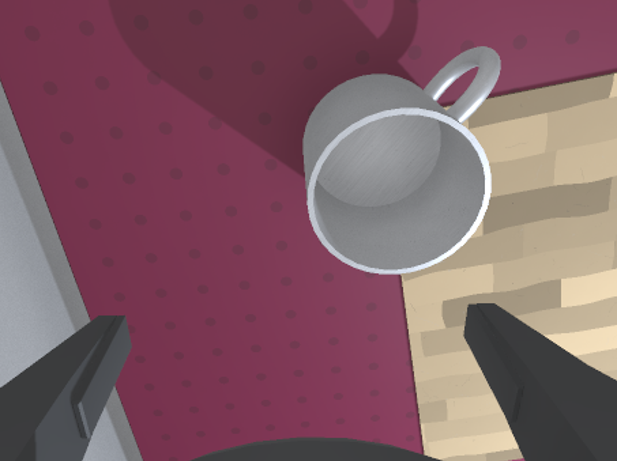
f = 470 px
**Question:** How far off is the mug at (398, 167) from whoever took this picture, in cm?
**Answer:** About 30.4 centimetres.

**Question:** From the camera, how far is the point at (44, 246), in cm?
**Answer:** That's 35.9 centimetres.

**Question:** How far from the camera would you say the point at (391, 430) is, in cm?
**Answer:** The point at (391, 430) sits about 44.1 centimetres away.

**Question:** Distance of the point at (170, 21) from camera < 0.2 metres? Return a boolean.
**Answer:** false

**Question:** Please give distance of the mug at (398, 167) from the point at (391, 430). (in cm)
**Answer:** Roughly 26.3 centimetres in a straight line.

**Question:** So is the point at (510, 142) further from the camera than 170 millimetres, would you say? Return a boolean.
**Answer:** true

